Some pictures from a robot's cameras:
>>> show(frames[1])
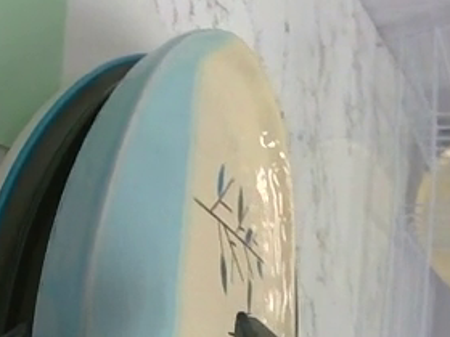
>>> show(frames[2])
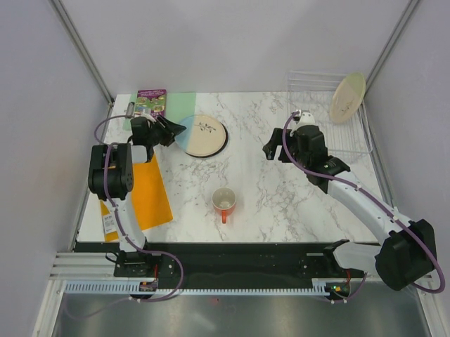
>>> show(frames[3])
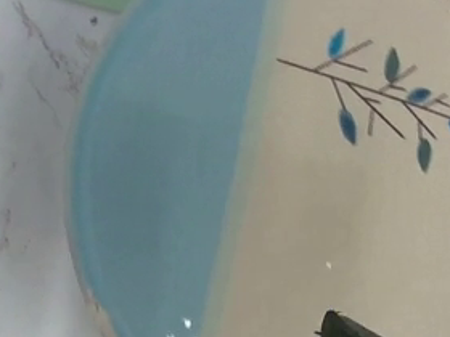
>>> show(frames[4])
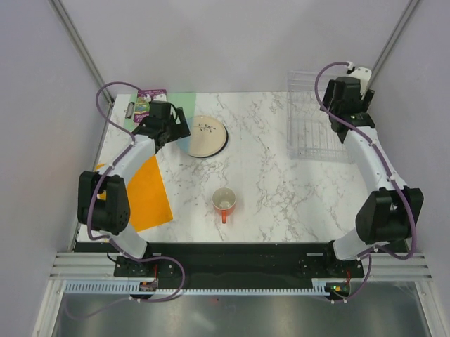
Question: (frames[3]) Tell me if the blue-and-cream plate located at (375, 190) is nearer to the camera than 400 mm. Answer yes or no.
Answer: Yes.

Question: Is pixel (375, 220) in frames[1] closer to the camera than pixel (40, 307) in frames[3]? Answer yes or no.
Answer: No.

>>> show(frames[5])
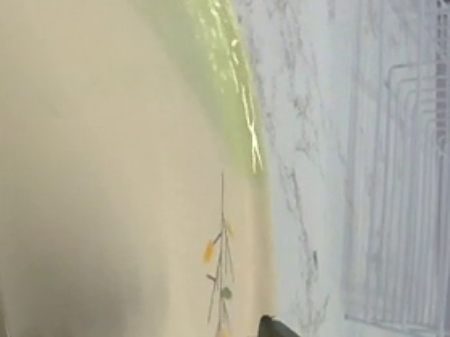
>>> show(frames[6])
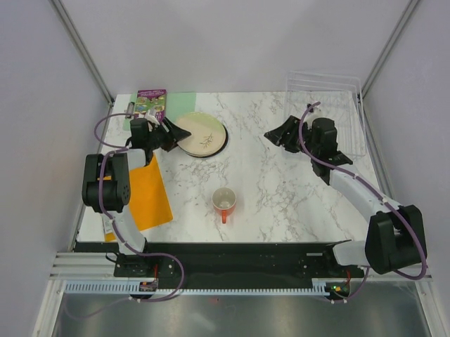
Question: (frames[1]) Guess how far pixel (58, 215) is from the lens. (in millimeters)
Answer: 133

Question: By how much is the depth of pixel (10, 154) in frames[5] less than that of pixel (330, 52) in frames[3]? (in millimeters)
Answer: 134

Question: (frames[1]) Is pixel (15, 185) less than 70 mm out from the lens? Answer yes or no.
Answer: No.

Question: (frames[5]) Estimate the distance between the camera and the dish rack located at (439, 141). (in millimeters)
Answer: 842

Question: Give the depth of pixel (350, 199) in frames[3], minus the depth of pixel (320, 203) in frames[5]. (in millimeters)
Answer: -221

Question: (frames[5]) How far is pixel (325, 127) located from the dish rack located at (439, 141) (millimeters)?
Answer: 401

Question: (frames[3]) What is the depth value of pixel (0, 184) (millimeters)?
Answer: 255

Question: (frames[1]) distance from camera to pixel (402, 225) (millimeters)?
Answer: 726

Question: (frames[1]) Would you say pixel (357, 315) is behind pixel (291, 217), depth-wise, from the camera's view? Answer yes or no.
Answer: Yes.

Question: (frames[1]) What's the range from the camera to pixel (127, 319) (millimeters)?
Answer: 141

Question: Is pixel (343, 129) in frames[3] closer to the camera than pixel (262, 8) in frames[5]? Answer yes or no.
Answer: Yes.

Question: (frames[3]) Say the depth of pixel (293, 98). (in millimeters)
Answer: 251

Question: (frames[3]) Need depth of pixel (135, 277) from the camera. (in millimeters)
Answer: 221

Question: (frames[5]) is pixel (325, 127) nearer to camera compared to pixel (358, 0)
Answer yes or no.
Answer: Yes.

